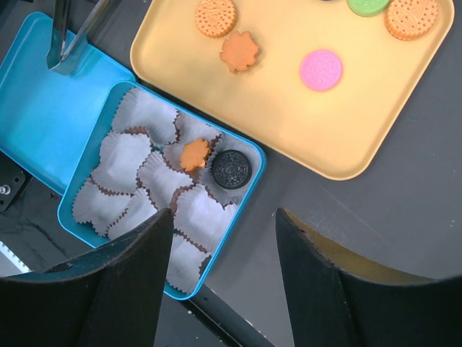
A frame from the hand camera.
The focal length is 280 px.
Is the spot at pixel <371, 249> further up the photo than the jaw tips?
No.
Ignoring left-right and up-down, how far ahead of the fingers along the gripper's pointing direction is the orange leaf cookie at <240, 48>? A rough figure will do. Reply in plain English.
0.24 metres along the approach axis.
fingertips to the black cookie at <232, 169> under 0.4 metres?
yes
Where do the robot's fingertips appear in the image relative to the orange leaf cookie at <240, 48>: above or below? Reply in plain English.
The robot's fingertips appear below the orange leaf cookie at <240, 48> in the image.
